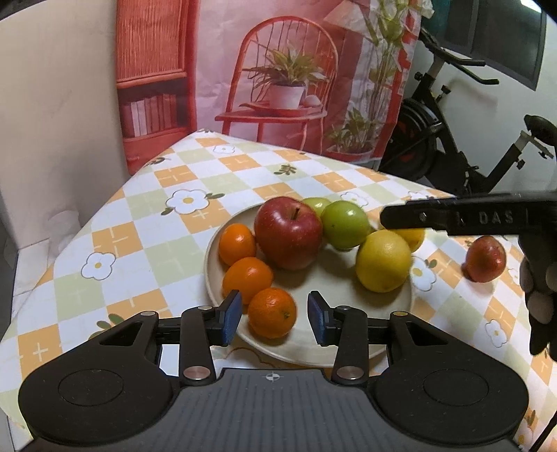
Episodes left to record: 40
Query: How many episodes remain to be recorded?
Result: 40 episodes
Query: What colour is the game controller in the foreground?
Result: Black
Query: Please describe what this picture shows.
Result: A round dish of assorted fruit rests on a table with a patterned cloth, with a black gripper at the right and a black game controller in the foreground.
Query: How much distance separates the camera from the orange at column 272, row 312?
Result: 17.7 centimeters
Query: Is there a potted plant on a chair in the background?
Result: Yes, a potted plant is on a chair in the background.
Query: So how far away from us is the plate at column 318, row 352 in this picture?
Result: 18.4 centimeters
